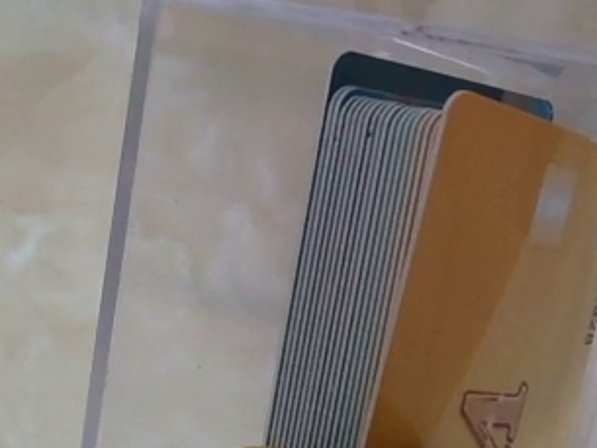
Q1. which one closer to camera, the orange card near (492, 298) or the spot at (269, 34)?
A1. orange card near (492, 298)

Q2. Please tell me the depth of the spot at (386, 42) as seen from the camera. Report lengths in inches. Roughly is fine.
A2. 6

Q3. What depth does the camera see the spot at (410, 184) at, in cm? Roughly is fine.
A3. 8

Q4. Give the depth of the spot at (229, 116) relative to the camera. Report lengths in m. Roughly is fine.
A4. 0.18

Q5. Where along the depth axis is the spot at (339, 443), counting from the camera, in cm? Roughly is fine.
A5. 9

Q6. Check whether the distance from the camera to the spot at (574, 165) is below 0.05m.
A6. No

